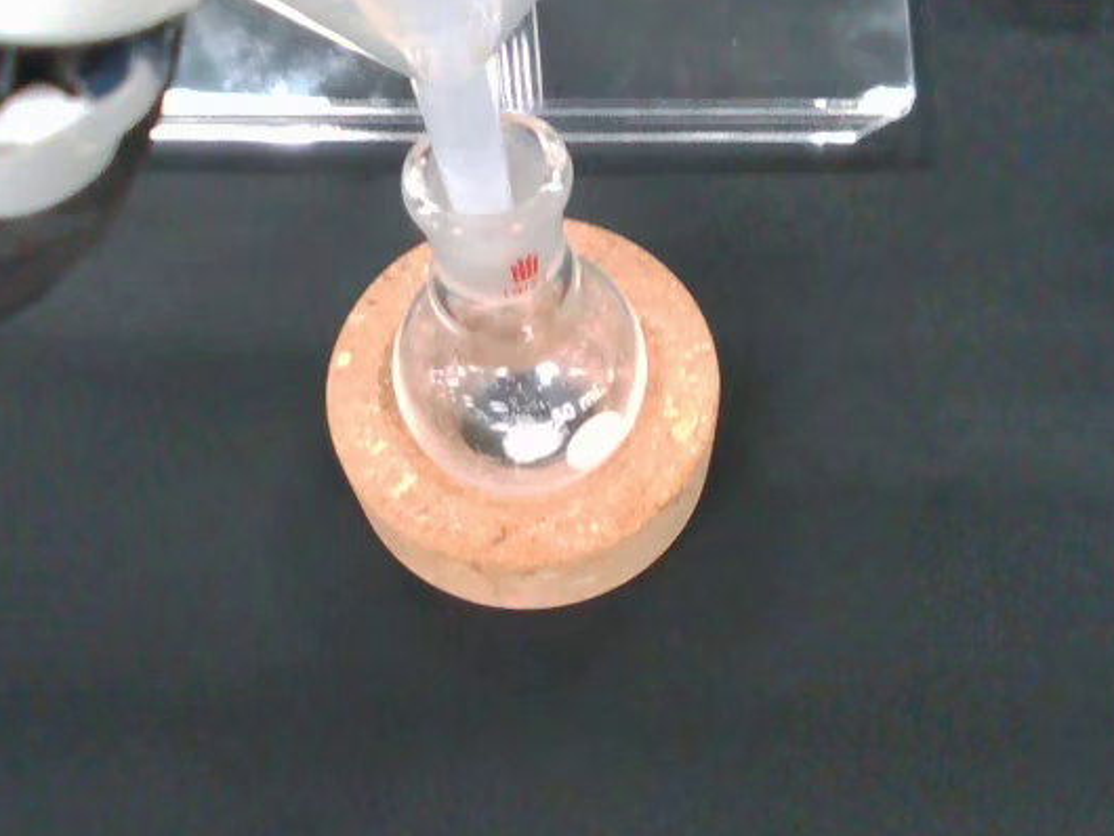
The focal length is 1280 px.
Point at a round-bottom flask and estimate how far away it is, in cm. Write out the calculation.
Pixel: (522, 372)
Edge pixels: (393, 355), (599, 270)
Size in the image = √((599 - 393)² + (355 - 270)²) = 223 px
Physical size ≈ 4.3 cm
Distance from the camera = focal length · physical size / size in the image = 1280 · 4.3 / 223 = 24.7 cm
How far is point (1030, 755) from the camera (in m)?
0.25
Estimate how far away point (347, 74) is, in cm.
31.9
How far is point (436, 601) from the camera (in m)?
0.27
